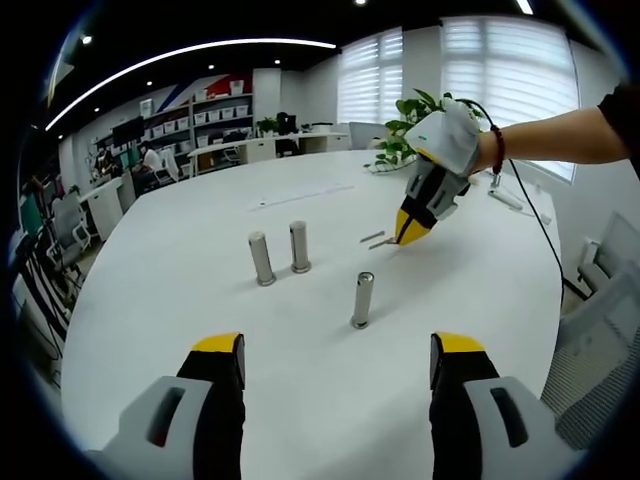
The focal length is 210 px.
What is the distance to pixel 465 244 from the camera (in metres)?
0.329

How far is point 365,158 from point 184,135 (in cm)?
465.8

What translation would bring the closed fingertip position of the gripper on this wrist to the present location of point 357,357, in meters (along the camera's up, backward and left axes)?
(-0.043, -0.054, -0.019)

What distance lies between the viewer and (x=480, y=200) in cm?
55.6

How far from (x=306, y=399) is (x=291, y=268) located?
0.170 meters

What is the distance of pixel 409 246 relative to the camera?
0.323 m

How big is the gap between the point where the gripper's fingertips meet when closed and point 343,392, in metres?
0.067

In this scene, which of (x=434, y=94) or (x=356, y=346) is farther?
(x=434, y=94)

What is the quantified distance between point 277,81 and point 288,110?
89.2 cm

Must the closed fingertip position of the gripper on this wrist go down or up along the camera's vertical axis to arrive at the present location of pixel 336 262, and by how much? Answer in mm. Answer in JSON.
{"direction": "up", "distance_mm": 33}

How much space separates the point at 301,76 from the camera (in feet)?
14.172

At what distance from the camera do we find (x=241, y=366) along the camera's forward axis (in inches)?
3.47

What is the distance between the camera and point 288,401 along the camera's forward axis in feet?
0.431

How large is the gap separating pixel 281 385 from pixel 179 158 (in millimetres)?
5234

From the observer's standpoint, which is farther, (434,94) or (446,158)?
(434,94)

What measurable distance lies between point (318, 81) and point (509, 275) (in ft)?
18.186

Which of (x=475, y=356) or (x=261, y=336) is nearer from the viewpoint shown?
(x=475, y=356)

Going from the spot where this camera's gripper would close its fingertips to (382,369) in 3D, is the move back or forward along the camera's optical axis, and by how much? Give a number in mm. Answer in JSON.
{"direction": "forward", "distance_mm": 42}

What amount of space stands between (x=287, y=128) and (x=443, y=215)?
144.98 inches

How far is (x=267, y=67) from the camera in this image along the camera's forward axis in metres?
3.713

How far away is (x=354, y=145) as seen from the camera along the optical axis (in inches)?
61.86

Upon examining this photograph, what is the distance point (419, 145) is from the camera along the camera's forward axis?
18.9 centimetres

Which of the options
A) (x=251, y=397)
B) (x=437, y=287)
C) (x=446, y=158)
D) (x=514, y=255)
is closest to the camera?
(x=251, y=397)

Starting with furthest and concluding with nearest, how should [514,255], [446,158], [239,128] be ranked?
[239,128], [514,255], [446,158]

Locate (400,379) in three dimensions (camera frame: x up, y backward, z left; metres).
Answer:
(-0.116, -0.147, -0.058)

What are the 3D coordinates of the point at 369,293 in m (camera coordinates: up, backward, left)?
(-0.042, -0.175, -0.031)

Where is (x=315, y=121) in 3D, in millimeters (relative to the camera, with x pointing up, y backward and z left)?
(3019, -4614, 427)
